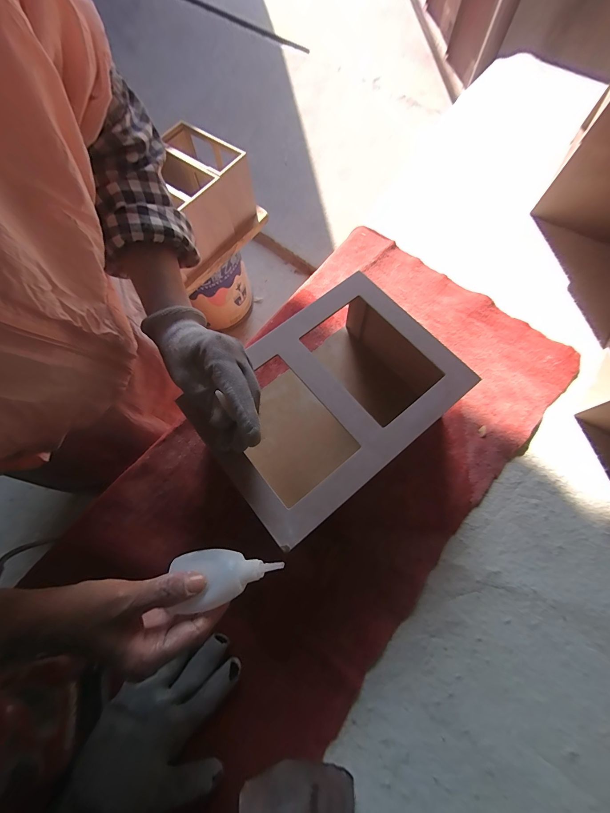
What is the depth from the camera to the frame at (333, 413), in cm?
39.1
